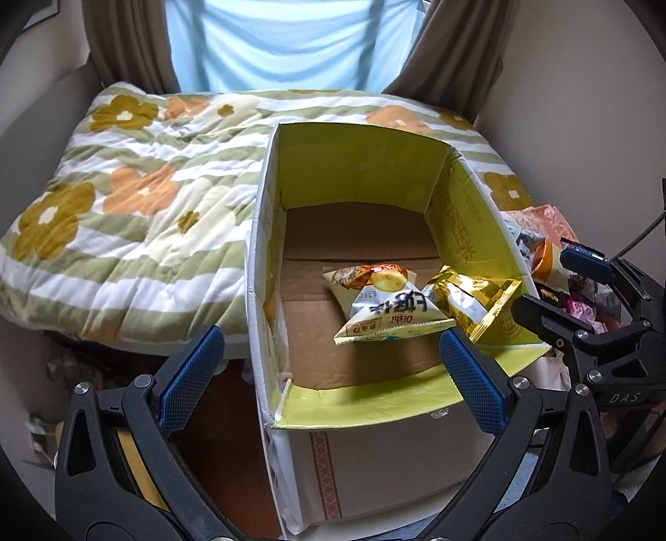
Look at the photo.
### distance camera point <392, 432>
Answer in centimeters.
The camera is 24.3 centimeters from point <392, 432>.

### How far is point <147, 315> from where the picture was taken in centimeters?
Looks like 45.2 centimeters.

### Quick one: depth of point <416, 469> in centimeters?
Somewhere near 21.4 centimeters.

### From this vantage point, how far off is point <471, 147> in centimeters?
Somewhere near 105.5 centimeters.

### Find the depth of point <445, 123>. Answer in centimeters.
115.2 centimeters or so.

### Pick the farther one: point <500, 281> or point <138, 296>.
Farther: point <138, 296>

